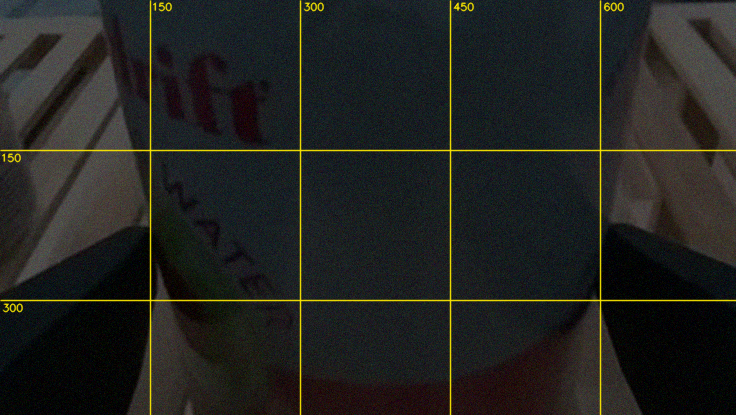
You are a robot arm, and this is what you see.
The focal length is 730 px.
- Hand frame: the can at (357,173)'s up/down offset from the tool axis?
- 29 mm up
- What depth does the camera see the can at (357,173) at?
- 66 mm
